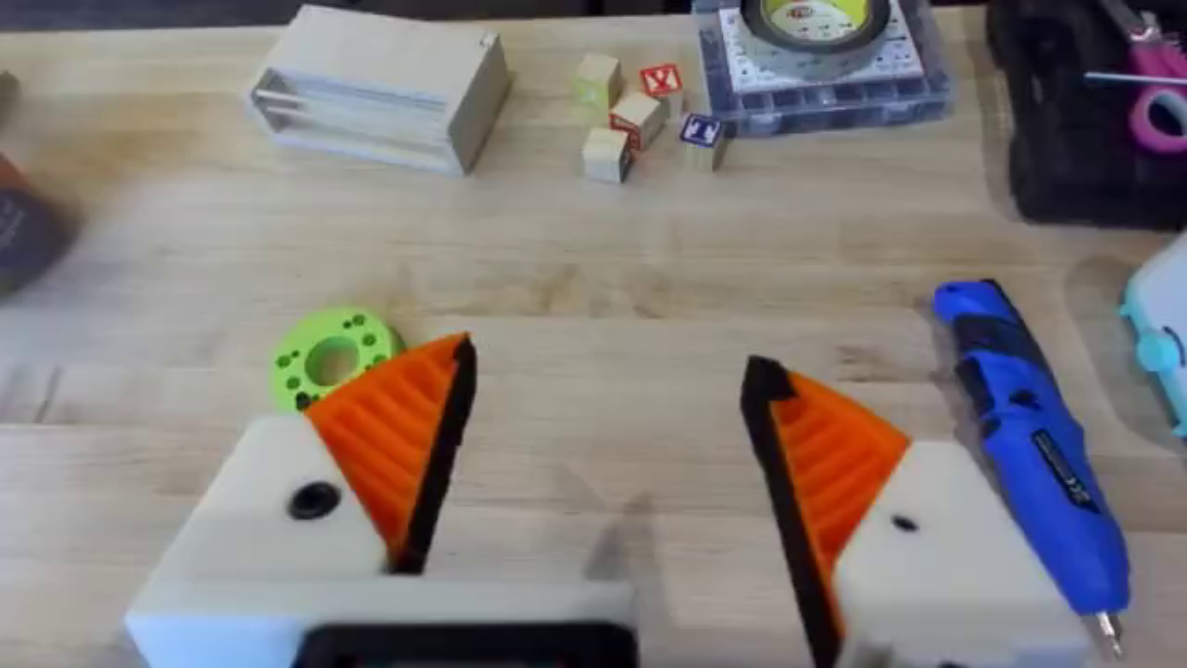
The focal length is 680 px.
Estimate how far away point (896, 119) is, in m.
0.538
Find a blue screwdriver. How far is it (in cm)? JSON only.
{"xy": [1032, 433], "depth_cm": 38.9}
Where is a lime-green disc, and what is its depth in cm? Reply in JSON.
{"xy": [340, 342], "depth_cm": 48.3}
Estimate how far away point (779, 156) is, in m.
0.541
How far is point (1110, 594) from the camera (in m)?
0.353
